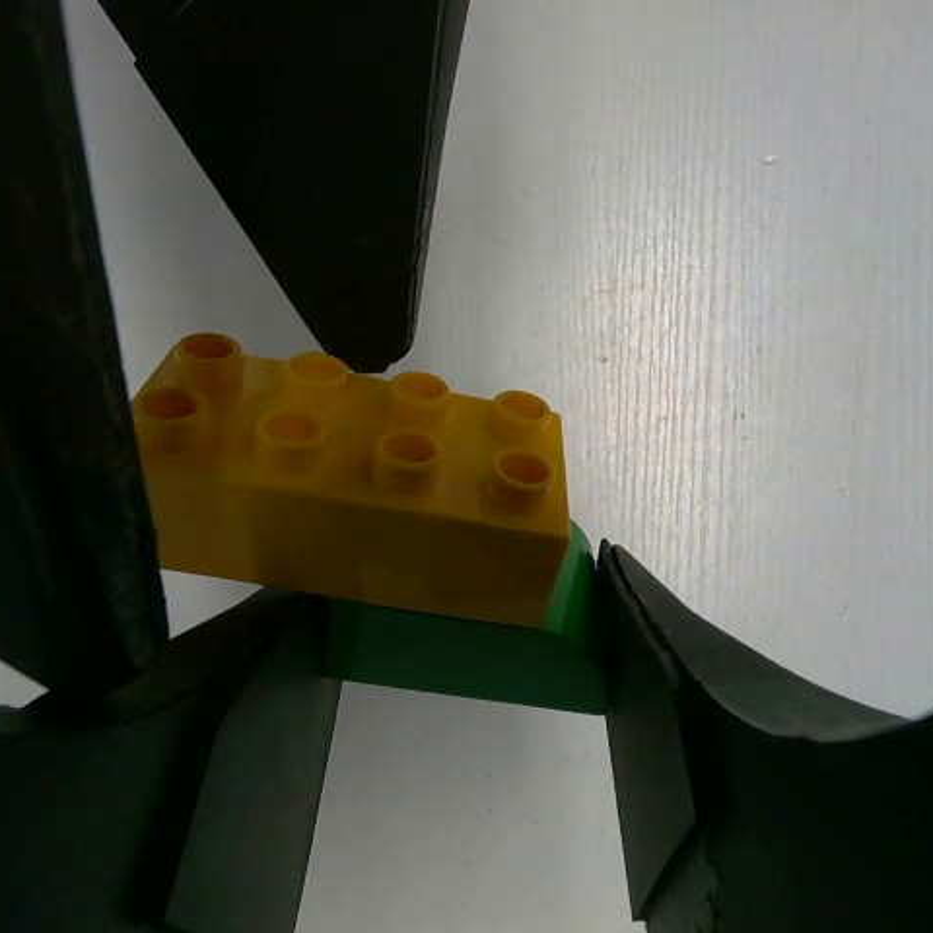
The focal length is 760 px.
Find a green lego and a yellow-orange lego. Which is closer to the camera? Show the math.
Green lego: at (549, 665), depth ≈ 12.2 cm
Yellow-orange lego: at (302, 475), depth ≈ 10.1 cm
Comparison: 10.1 < 12.2
Closer to the camera: yellow-orange lego
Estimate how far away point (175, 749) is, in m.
0.07
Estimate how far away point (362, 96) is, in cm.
10.1
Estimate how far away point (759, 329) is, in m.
0.27
